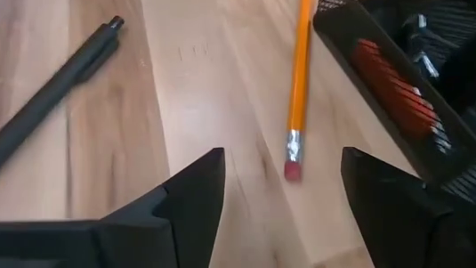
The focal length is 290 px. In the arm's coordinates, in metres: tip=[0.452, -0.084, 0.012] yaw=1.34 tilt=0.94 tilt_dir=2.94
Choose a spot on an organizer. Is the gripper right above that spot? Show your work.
Organizer: pixel (460, 125)
Where the gripper would land: (287, 171)
Error right in the image ~ 0.057 m
Error up in the image ~ 0.003 m
Image right, in the arm's axes = (cos(yaw), sin(yaw)) = (cos(1.34), sin(1.34)) = (0.229, 0.973)
Image up, in the arm's axes = (-sin(yaw), cos(yaw)) = (-0.973, 0.229)
Move = error right * image right + error up * image up = 0.057 * (0.229, 0.973) + 0.003 * (-0.973, 0.229) = (0.010, 0.056) m
New position = tip + move = (0.452, -0.084) + (0.010, 0.056) = (0.462, -0.028) m
Length of the move = sqrt(0.010**2 + 0.056**2) = 0.057 m
Lined up (within 0.02 m)? 0.057 >= 0.02, so no
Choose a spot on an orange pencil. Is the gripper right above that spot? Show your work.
Orange pencil: pixel (297, 106)
Where the gripper would land: (287, 171)
Error right in the image ~ 0.006 m
Error up in the image ~ 0.031 m
Image right, in the arm's axes = (cos(yaw), sin(yaw)) = (cos(1.34), sin(1.34)) = (0.229, 0.973)
Image up, in the arm's axes = (-sin(yaw), cos(yaw)) = (-0.973, 0.229)
Move = error right * image right + error up * image up = 0.006 * (0.229, 0.973) + 0.031 * (-0.973, 0.229) = (-0.029, 0.013) m
New position = tip + move = (0.452, -0.084) + (-0.029, 0.013) = (0.423, -0.071) m
Length of the move = sqrt((-0.029)**2 + 0.013**2) = 0.032 m
Lined up (within 0.02 m)? 0.032 >= 0.02, so no
